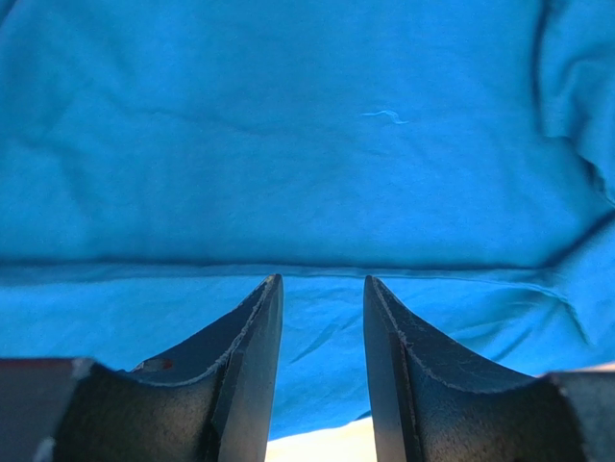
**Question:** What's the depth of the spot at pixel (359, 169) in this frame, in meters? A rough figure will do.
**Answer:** 0.27 meters.

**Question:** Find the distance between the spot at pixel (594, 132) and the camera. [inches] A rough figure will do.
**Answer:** 12 inches.

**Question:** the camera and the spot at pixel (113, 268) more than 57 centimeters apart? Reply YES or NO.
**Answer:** NO.

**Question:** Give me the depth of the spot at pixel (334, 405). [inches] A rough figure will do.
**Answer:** 11 inches.

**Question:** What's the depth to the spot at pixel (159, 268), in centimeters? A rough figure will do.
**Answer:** 24 centimeters.

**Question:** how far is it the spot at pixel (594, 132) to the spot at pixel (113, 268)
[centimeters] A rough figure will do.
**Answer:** 35 centimeters.

